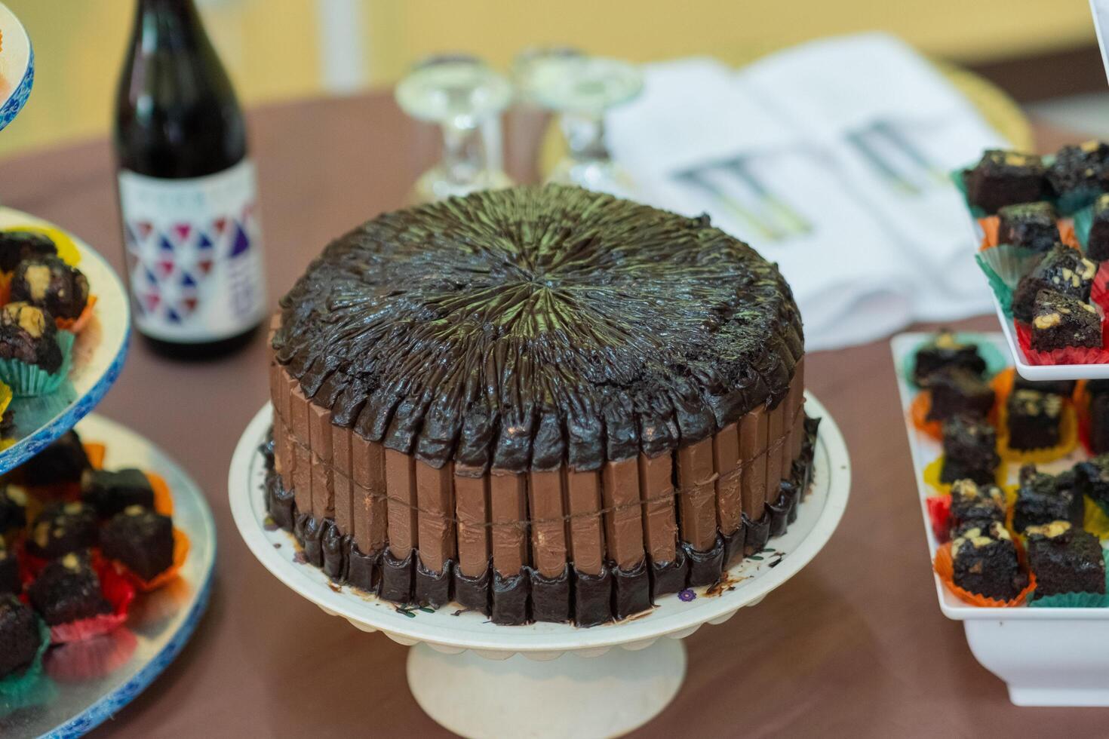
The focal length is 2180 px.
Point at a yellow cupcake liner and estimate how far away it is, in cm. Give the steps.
Pixel: (946, 486)
Edge pixels: (924, 476), (1006, 476)
Span in the image = 1006 − 924 = 82 px
Physical span ≈ 4.1 cm
Depth = focal length × physical span / span in the image = 2180 × 4.1 / 82 = 109.0 cm
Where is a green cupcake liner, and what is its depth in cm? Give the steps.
Pixel: (964, 338)
Edge pixels: (905, 361), (1000, 351)
Span in the image = √((1000 − 905)² + (361 − 351)²) = 96 px
Physical span ≈ 5.2 cm
Depth = focal length × physical span / span in the image = 2180 × 5.2 / 96 = 118.1 cm
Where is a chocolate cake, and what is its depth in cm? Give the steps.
Pixel: (537, 406)
Edge pixels: (275, 411), (799, 398)
Span in the image = √((799 − 275)² + (411 − 398)²) = 524 px
Physical span ≈ 23.3 cm
Depth = focal length × physical span / span in the image = 2180 × 23.3 / 524 = 96.9 cm
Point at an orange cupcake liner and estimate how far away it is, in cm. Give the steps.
Pixel: (975, 599)
Edge pixels: (933, 568), (1029, 594)
Span in the image = √((1029 − 933)² + (594 − 568)²) = 99 px
Physical span ≈ 4.6 cm
Depth = focal length × physical span / span in the image = 2180 × 4.6 / 99 = 101.3 cm
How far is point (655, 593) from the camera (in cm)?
97.5
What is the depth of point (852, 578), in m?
1.102
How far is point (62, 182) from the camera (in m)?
1.438
